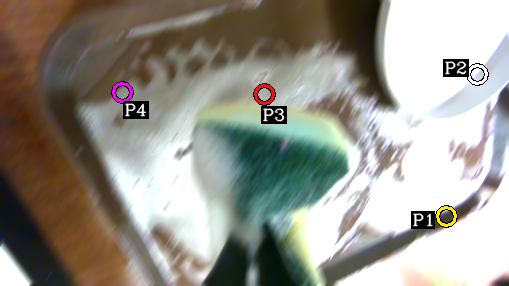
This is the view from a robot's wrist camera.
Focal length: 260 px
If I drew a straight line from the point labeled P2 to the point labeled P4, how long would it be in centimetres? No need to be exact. 33 cm
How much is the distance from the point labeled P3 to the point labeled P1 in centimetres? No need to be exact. 29 cm
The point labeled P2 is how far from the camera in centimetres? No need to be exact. 26 cm
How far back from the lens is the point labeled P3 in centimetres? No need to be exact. 20 cm
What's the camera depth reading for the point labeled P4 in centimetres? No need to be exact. 17 cm
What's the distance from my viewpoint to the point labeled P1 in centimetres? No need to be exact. 32 cm
